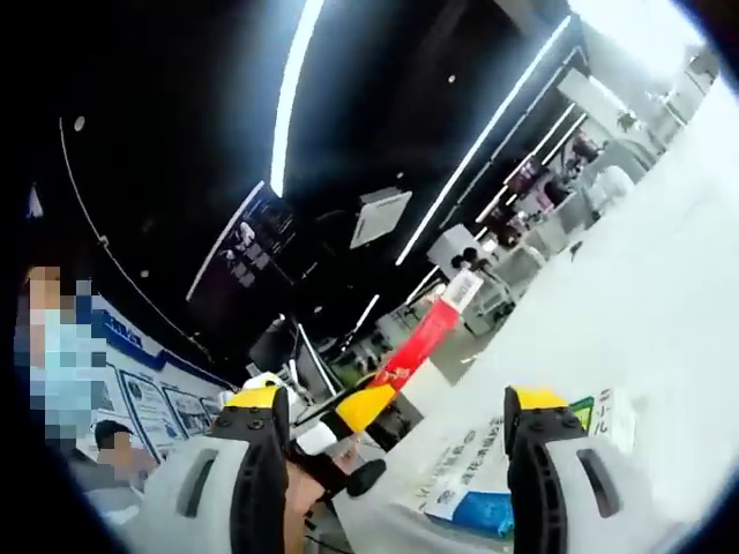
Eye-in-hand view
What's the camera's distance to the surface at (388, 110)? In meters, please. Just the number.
2.168
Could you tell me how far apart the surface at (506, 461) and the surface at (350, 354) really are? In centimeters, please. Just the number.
518.4
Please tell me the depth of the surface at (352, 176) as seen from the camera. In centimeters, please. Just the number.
271.1
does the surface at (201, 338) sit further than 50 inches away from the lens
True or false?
true
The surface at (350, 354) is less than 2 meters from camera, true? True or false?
false
